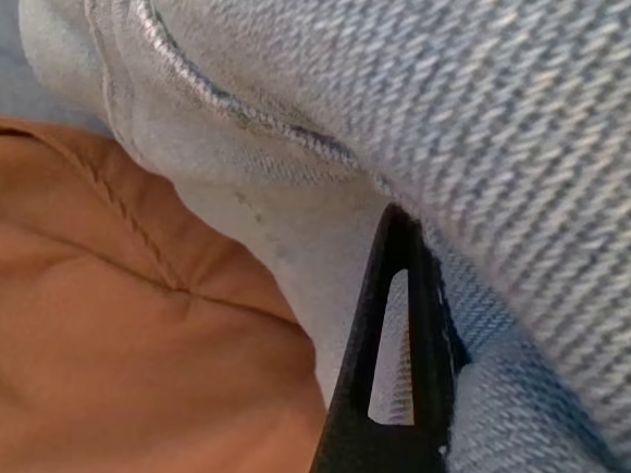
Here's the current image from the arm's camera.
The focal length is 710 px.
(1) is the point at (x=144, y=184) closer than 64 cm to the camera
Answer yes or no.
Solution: yes
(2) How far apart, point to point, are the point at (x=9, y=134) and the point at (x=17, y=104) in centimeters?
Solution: 3.1 cm
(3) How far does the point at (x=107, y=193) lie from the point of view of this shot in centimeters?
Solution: 33.3 cm
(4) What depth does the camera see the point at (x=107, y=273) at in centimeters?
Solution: 32.5 cm
